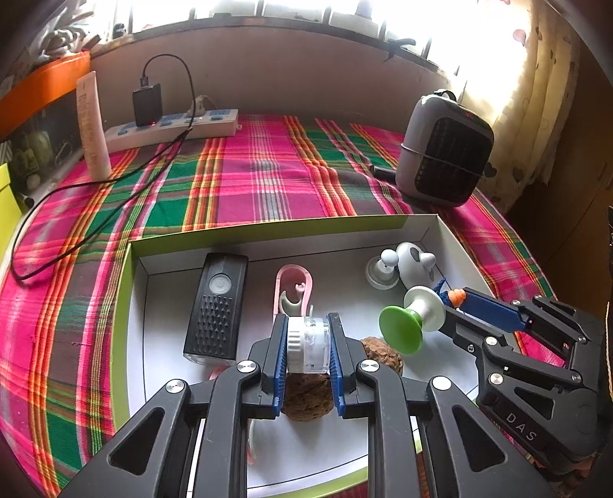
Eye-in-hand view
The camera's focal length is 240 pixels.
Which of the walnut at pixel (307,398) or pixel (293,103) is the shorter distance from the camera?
the walnut at pixel (307,398)
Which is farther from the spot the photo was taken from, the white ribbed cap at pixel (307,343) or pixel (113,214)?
pixel (113,214)
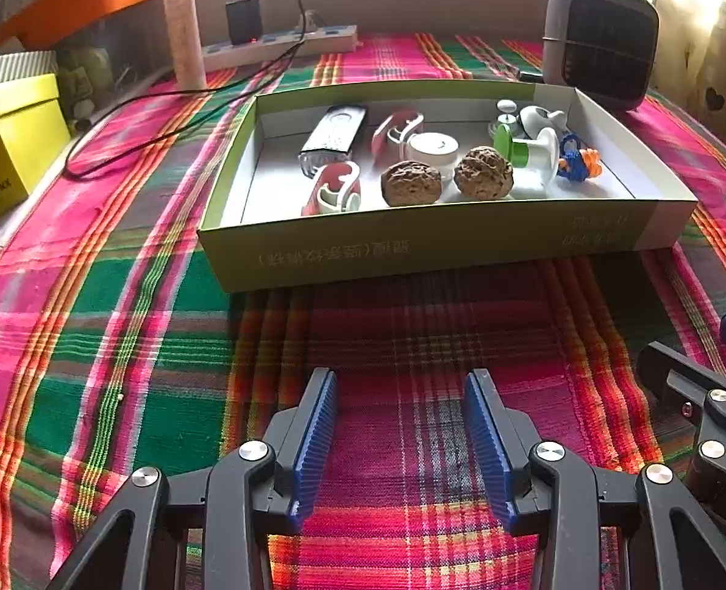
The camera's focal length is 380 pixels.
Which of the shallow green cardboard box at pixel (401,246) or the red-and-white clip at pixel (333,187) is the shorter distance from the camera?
the shallow green cardboard box
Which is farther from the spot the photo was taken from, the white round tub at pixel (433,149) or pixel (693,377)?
the white round tub at pixel (433,149)
